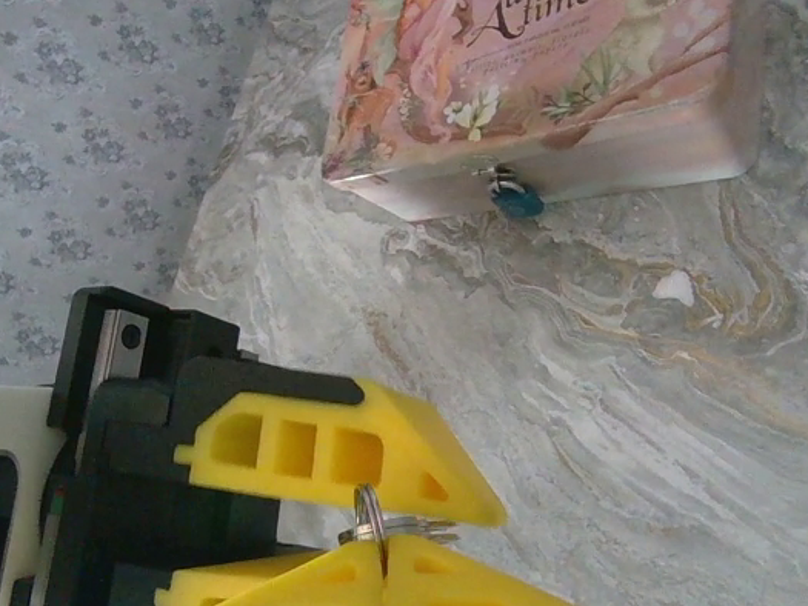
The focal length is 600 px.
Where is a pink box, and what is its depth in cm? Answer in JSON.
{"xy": [530, 65], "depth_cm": 30.9}
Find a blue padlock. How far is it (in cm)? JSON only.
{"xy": [514, 202], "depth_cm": 35.9}
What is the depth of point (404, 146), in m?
0.359
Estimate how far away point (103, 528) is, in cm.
12.7
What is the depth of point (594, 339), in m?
0.346
